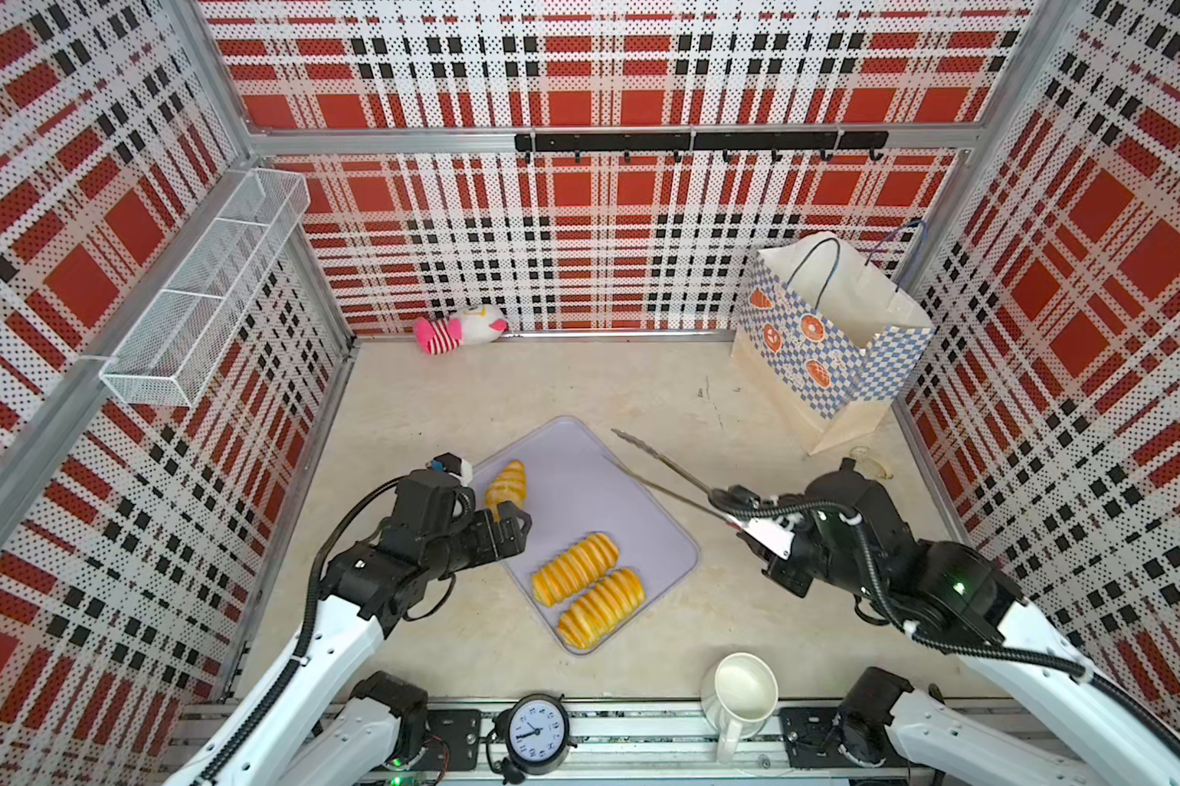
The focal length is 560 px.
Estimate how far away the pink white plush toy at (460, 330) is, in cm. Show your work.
Actual span ≈ 18.7 cm
Endpoints: (415, 339), (506, 320)
Span in the image = √((506 - 415)² + (339 - 320)²) = 93 px
Depth = focal length · actual span / span in the image = 560 · 18.7 / 93 = 112.6 cm
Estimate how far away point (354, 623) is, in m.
0.500
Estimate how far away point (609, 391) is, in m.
1.144
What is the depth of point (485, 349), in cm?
119.5
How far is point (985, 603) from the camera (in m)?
0.461
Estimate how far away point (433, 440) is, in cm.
105.9
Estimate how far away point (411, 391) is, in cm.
116.4
